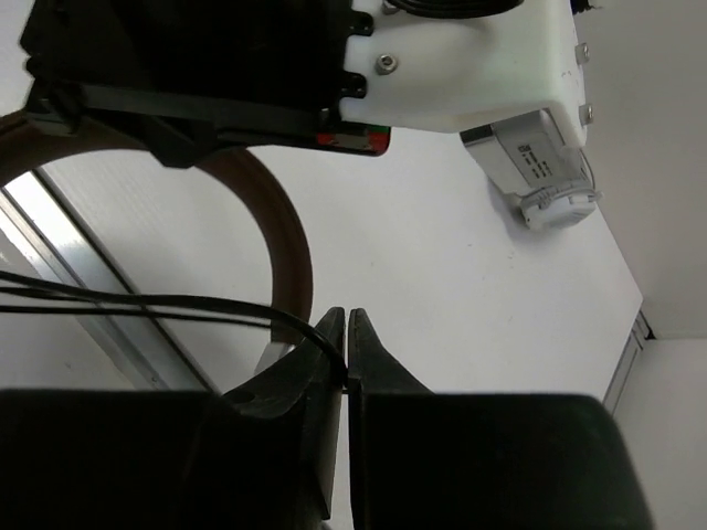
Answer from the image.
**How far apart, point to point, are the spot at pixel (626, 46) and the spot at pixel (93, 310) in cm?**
about 74.2 centimetres

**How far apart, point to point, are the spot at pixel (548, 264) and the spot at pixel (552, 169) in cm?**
about 57.1 centimetres

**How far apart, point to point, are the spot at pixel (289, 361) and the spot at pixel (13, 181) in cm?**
about 30.6 centimetres

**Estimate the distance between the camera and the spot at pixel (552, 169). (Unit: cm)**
about 12.7 centimetres

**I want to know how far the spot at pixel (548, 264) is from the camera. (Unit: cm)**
about 65.2 centimetres

